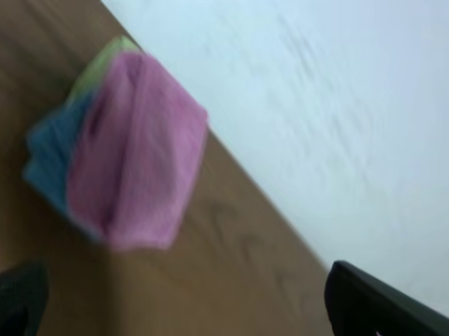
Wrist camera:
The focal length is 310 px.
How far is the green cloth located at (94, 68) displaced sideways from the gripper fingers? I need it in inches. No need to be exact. Left: 4 in.
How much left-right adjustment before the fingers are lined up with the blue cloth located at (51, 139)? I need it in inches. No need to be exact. Left: 4 in.
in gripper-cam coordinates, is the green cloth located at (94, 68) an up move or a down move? Up.
